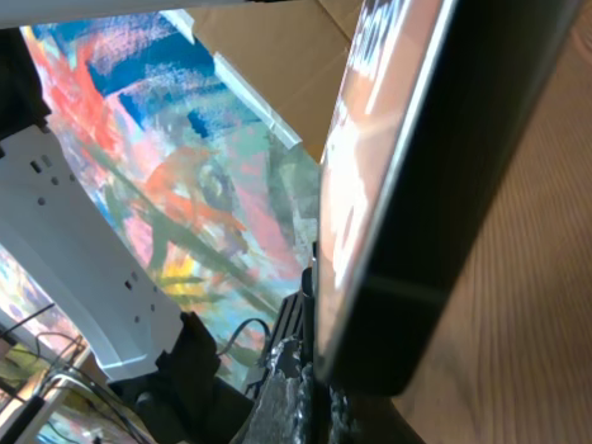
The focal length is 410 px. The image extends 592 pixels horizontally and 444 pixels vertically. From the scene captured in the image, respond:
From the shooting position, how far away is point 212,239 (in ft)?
3.609

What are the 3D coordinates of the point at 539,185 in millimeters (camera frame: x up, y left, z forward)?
(35, -237, 390)

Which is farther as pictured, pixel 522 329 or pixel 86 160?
pixel 86 160

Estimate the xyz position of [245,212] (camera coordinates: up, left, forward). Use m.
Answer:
(0.024, 0.123, 1.013)

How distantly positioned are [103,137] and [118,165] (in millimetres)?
76

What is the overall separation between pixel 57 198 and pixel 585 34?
2.089ft

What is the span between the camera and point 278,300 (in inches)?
46.06

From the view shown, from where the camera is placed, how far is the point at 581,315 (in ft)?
0.894

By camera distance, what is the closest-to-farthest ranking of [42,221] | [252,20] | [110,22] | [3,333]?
[42,221] → [252,20] → [110,22] → [3,333]

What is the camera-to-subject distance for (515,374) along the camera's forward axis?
0.917ft

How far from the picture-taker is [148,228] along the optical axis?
1.143 meters

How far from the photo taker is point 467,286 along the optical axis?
0.372 m

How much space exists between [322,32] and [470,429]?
0.630 metres

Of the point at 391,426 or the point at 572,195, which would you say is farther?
the point at 572,195

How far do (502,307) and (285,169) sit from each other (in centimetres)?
63.8

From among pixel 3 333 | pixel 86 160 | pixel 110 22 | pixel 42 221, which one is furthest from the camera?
pixel 3 333

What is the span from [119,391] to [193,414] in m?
0.063

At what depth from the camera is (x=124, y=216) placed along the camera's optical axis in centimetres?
113.8

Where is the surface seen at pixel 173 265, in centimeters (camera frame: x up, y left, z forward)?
(-12.7, 35.7, 121.1)

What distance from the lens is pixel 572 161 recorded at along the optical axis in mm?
380

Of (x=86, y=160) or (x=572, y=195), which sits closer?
(x=572, y=195)

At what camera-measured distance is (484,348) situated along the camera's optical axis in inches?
12.28

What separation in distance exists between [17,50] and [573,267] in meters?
0.415
